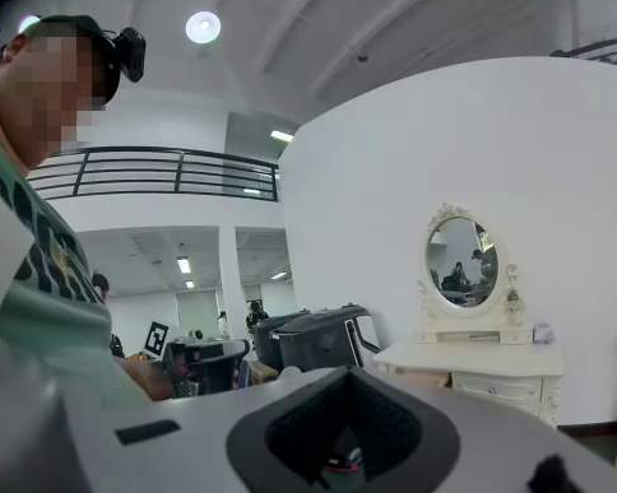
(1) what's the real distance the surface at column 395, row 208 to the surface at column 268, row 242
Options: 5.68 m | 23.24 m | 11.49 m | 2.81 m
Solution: 2.81 m
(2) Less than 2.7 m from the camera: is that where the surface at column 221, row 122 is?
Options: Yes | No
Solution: No
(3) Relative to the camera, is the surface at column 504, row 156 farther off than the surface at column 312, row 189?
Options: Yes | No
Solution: No
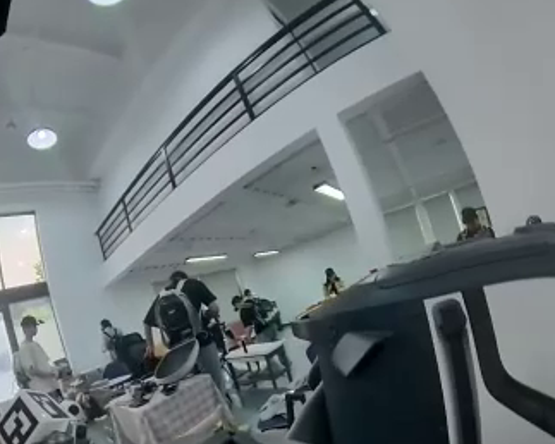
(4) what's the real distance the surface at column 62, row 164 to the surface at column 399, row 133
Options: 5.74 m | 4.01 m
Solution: 5.74 m
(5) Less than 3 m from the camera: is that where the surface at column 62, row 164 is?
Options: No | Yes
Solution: No
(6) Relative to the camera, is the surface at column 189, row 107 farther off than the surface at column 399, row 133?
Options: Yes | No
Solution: Yes
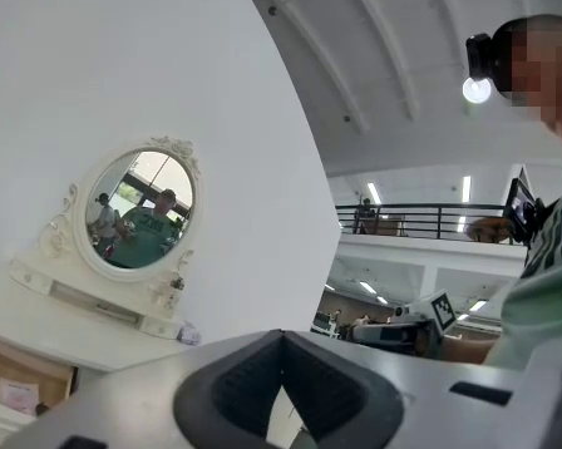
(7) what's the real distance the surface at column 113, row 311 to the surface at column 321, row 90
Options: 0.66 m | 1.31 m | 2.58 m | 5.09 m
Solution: 5.09 m
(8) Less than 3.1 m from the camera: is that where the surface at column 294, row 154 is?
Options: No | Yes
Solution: Yes
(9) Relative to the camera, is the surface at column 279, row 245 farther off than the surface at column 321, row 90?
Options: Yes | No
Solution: No
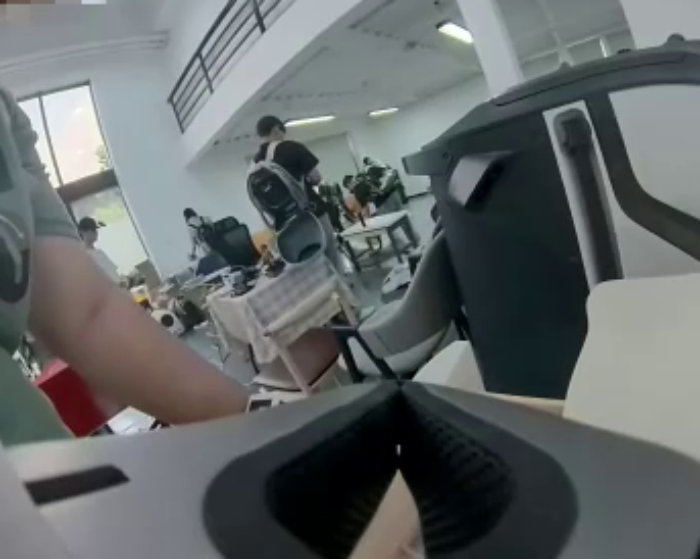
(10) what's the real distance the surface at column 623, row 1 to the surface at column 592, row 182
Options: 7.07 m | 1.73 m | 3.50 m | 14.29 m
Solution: 1.73 m
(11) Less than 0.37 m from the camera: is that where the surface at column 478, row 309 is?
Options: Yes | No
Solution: No
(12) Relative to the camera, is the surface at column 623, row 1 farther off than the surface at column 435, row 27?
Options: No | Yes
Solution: No
